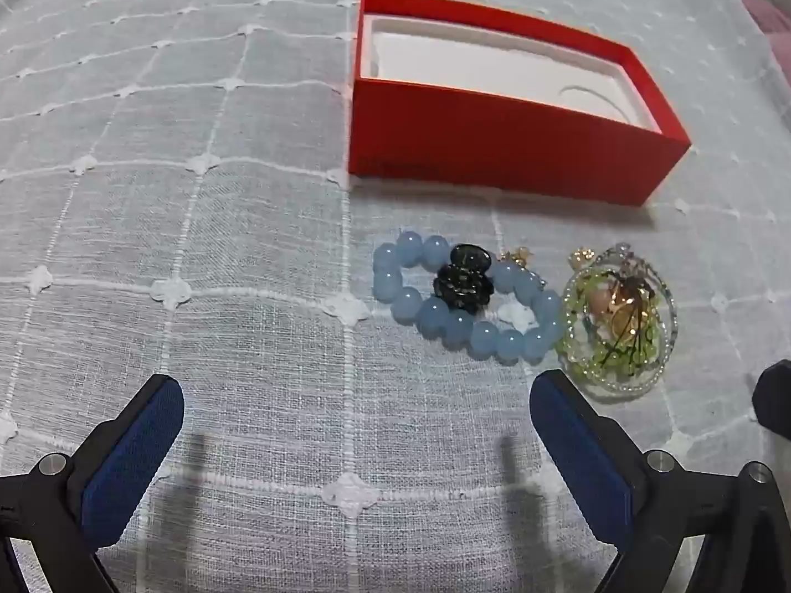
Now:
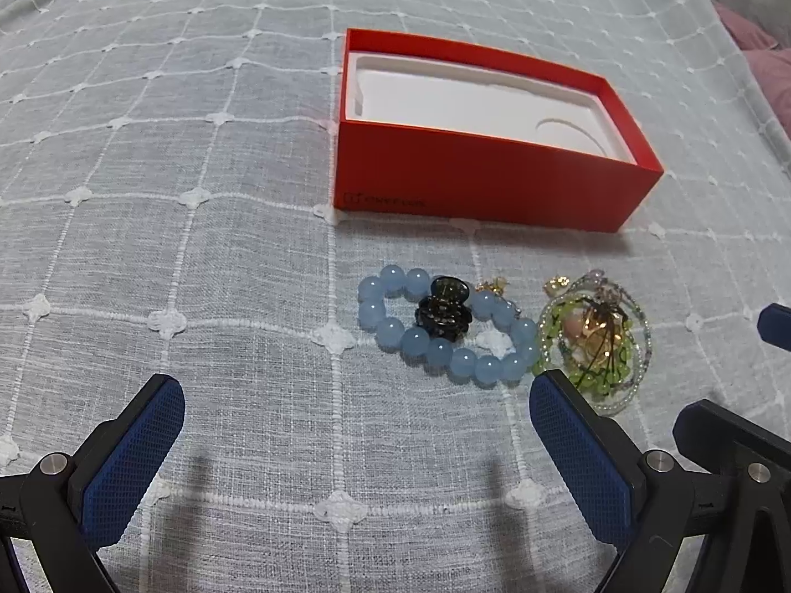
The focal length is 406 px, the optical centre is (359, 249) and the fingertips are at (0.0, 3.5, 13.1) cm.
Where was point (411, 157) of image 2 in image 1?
[430, 118]
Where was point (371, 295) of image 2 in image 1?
[387, 263]
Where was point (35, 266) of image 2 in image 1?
[38, 237]
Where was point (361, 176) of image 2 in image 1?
[377, 138]
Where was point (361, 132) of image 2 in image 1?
[377, 91]
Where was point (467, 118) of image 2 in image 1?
[488, 81]
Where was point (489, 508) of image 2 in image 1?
[507, 493]
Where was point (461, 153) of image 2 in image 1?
[482, 114]
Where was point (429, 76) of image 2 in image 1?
[447, 40]
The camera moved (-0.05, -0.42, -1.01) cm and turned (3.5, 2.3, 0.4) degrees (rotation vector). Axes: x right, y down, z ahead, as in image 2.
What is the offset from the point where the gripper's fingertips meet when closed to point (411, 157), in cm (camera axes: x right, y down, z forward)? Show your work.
In image 1: (430, 118)
Lens distortion: too large to triangulate
Depth ≈ 18.0 cm
Right of the camera ≈ 2.4 cm
Down from the camera ≈ -4.2 cm
Offset = (right, down, depth) - fingertips = (2.4, -4.2, 18.0) - (0.0, 3.5, 13.1) = (2.4, -7.7, 4.9) cm
Between the fingers? no
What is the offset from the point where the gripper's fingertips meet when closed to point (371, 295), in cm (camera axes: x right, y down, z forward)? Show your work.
In image 1: (387, 263)
Lens distortion: small
With the camera's turn undone = (387, 263) rotated by (-3.5, -2.3, -0.4) degrees = (371, 288)
Disparity in y = 288 - 295 = -7 px, too small to triangulate
Depth ≈ 17.8 cm
Right of the camera = (x - centre x) × depth / focal length = (371 - 359) × 17.8 / 406 = 0.5 cm
Down from the camera = (y - centre y) × depth / focal length = (295 - 249) × 17.8 / 406 = 2.0 cm
Offset = (right, down, depth) - fingertips = (0.5, 2.0, 17.8) - (0.0, 3.5, 13.1) = (0.5, -1.5, 4.7) cm
Between the fingers? no
